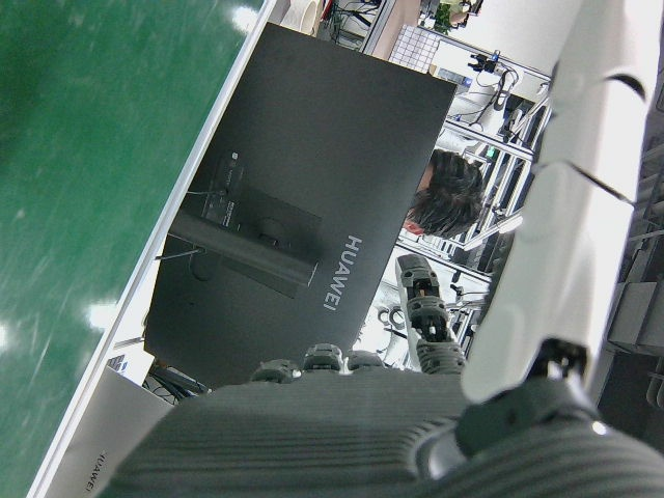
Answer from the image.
depth of point (176,356)
(in centimeters)
Answer: 76.7
need distance point (336,329) to point (573,159)
(in centimeters)
Answer: 59.9
If you measured from the camera, would point (98,210) or point (380,269) be closer?
Answer: point (98,210)
How far away does point (642,455) sit from the point where this was shot in centimeters?
Answer: 6.2
